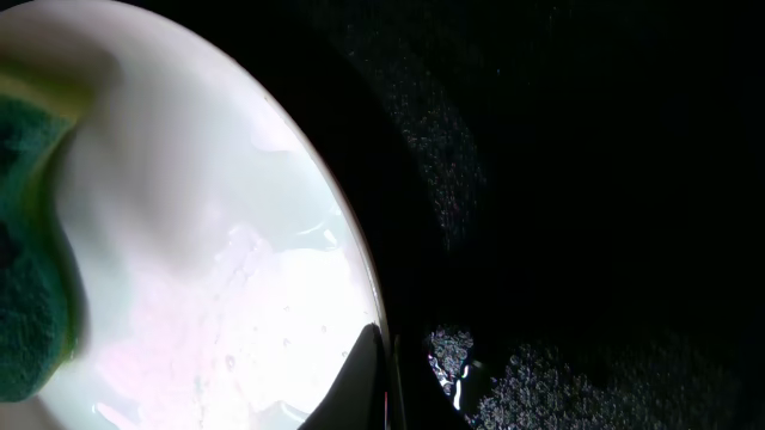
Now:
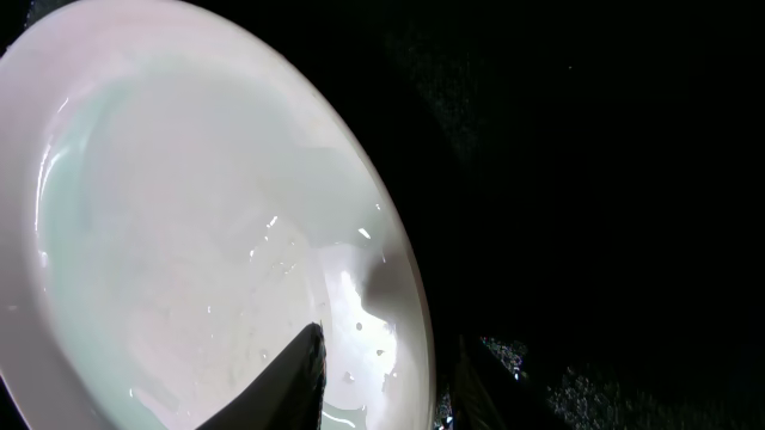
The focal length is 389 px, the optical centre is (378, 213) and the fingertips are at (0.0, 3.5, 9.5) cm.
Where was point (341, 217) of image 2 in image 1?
[300, 219]
